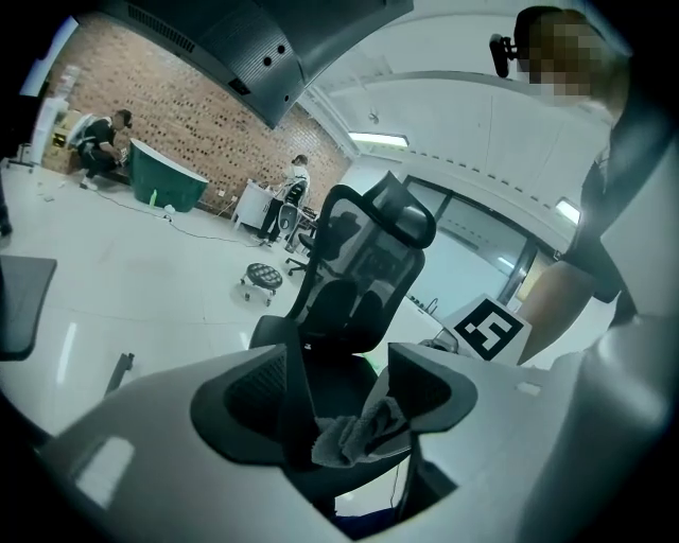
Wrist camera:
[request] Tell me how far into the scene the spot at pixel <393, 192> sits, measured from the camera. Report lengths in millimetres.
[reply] 527 millimetres
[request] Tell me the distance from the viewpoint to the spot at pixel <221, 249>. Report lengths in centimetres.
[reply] 170.5 centimetres
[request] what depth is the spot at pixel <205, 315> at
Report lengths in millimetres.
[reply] 907 millimetres
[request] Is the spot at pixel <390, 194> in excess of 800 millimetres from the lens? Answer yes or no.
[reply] no
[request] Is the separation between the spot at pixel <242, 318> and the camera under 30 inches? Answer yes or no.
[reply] no
